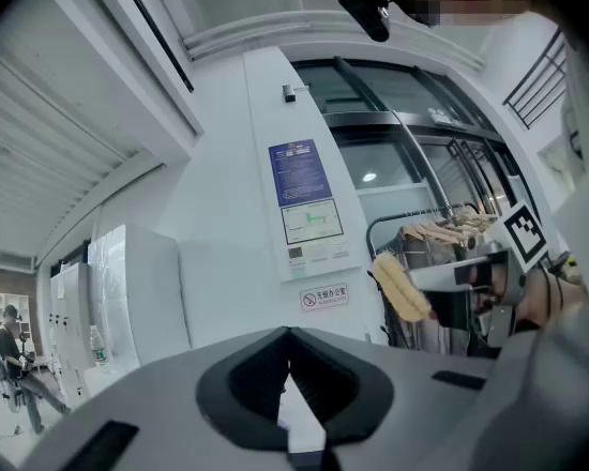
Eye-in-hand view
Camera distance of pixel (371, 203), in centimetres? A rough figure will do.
Pixel (371, 203) sits about 129 centimetres away.
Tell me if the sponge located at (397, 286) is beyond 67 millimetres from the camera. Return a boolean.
true
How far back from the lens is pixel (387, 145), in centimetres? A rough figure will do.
Maybe 152 centimetres.
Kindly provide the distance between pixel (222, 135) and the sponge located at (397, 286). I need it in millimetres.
That's roughly 1467 millimetres.
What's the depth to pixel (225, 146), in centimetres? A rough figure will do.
Approximately 109 centimetres.
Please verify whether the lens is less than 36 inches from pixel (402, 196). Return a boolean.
false
